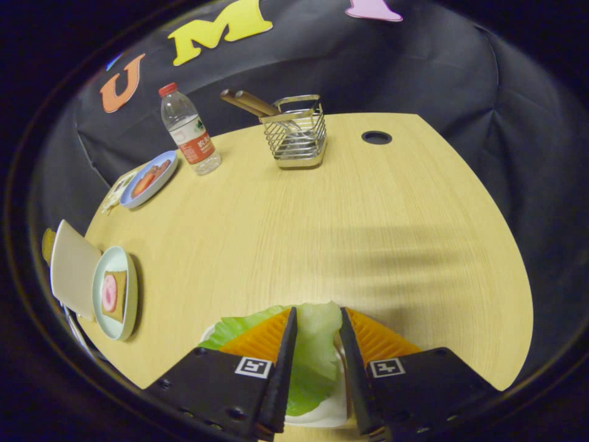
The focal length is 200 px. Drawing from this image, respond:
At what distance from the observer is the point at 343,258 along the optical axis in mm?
185

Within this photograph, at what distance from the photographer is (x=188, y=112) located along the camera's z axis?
0.251m

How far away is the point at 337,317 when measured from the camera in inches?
4.96

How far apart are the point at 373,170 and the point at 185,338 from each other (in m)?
0.346

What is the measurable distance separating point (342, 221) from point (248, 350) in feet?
0.575

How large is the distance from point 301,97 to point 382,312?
0.345 meters

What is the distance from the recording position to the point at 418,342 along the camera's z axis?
10.8cm

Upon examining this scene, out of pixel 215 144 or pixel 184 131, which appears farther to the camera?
pixel 215 144

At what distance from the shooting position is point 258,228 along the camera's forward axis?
0.237 meters

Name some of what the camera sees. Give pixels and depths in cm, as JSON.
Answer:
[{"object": "leafy greens", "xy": [312, 356], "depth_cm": 10.5}]

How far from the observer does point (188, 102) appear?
240 mm

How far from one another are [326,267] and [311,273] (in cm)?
1.6

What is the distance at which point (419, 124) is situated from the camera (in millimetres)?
324

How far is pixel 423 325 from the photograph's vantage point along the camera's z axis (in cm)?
11.7

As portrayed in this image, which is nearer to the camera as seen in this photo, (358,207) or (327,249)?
(327,249)

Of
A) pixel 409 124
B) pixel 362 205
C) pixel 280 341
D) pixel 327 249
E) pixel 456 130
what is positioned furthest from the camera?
pixel 456 130

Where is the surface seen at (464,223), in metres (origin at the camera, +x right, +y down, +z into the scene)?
(0.197, 0.002, 0.168)

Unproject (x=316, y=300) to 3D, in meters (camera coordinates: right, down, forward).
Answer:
(0.017, 0.081, 0.162)
